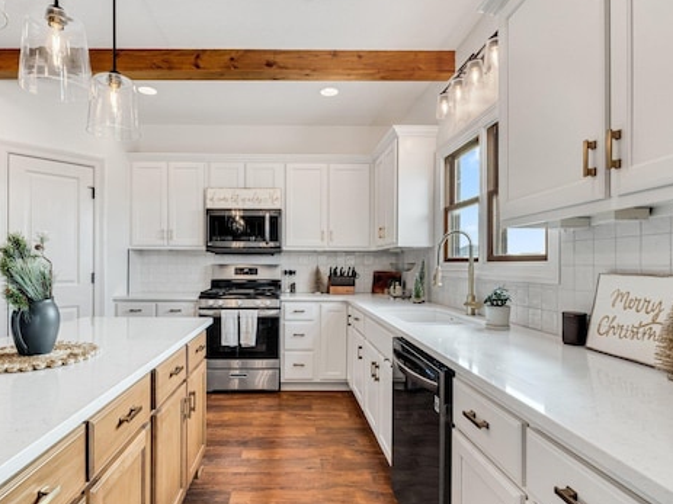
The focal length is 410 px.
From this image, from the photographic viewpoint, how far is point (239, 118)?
434 centimetres

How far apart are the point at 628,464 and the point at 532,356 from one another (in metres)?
0.82

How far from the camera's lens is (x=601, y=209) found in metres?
1.26

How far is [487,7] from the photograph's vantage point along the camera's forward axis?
1804 mm

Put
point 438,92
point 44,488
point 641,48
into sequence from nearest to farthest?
point 44,488 < point 641,48 < point 438,92

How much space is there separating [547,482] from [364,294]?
3.58 meters

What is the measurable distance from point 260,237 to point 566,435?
3.63 metres

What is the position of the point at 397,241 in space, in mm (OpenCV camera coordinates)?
(491, -79, 3455)

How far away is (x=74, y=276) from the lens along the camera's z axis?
3.67 m

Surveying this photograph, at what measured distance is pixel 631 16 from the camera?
1.13 metres

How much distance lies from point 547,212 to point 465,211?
161 centimetres

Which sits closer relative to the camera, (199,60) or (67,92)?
(67,92)

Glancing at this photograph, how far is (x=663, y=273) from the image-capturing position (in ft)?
4.61

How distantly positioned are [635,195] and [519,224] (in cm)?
58

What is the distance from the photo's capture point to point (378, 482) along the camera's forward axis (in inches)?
91.8

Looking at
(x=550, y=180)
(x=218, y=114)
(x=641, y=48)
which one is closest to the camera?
(x=641, y=48)

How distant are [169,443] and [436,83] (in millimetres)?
3174

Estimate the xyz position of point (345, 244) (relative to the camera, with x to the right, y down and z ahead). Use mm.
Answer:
(77, -70, 4357)

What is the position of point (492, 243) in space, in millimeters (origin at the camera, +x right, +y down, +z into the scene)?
(965, -50, 2671)

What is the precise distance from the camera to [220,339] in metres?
3.85

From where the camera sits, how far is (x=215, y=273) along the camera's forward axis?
4.46 metres

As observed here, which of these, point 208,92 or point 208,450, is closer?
point 208,450
